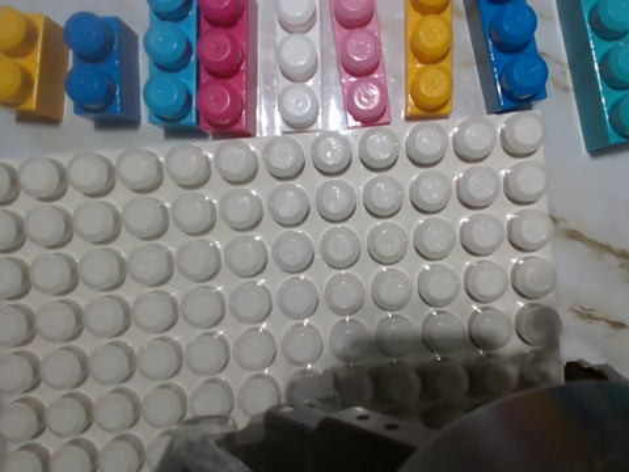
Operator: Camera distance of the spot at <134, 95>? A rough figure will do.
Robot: Roughly 0.41 m from the viewpoint.
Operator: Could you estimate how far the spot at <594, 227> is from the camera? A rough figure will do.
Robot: Roughly 0.42 m from the viewpoint.
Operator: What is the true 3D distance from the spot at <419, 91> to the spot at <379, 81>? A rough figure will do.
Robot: Around 0.03 m, point to point.
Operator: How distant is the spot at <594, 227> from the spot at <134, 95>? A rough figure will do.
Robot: I get 0.33 m.
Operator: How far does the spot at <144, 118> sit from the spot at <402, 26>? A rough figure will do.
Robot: approx 0.19 m
